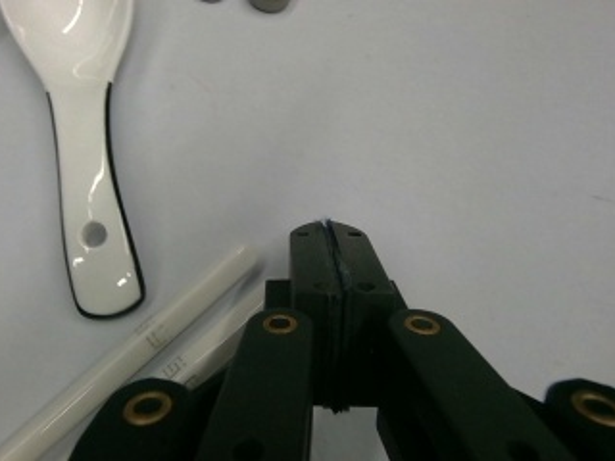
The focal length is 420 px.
Q1. Work out how far the chopsticks at [158, 337] is from the camera's viewpoint. No need to be exact.
A1. 4in.

Q2. depth check: point [460, 229] vs point [310, 358], which is farther
A2. Point [460, 229].

Q3. What's the camera depth reading for point [98, 198]? No need to be exact.
A3. 5in.

Q4. Range to point [314, 310]? No need to be exact.
A4. 3in.

Q5. How much distance separates the camera from point [91, 287]? No need to be exact.
A5. 4in.

